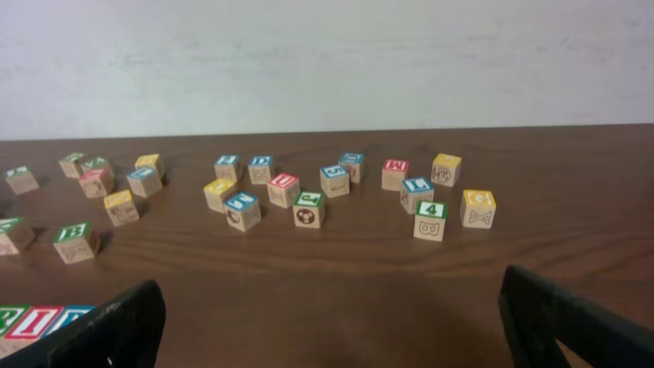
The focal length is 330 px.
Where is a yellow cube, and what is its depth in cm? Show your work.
Location: (446, 168)
Edge pixels: (442, 184), (449, 155)
Span in the image = sqrt((449 - 442)**2 + (184 - 155)**2) = 30 px
True span ~ 3.9 cm
Depth = focal length * true span / span in the image = 330 * 3.9 / 30 = 42.9 cm
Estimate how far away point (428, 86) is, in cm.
57.2
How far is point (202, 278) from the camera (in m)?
0.327
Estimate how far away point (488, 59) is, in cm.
54.2
